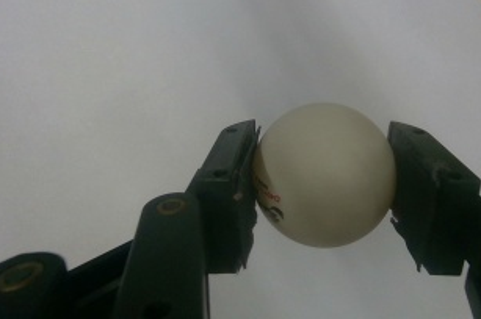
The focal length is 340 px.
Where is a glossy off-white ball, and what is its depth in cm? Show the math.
Location: (325, 174)
Opposite edges: (315, 103), (336, 245)
Apparent span = sqrt((336 - 315)**2 + (245 - 103)**2) = 144 px
Physical span ~ 3.8 cm
Distance = focal length * physical span / apparent span = 340 * 3.8 / 144 = 9.0 cm
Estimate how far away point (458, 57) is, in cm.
30.1
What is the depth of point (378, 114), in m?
0.281
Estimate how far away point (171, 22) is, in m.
0.252
